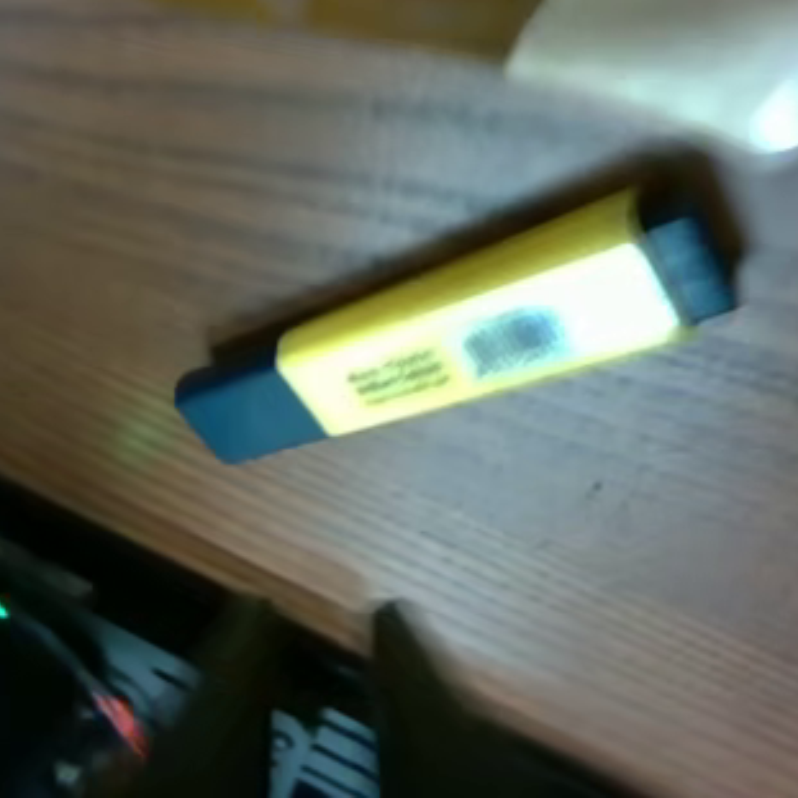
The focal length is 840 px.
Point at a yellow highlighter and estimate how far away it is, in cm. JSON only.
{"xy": [599, 286], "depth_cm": 13.3}
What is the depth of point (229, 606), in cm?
26.1
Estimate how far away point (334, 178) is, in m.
0.155
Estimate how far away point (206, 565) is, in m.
0.260
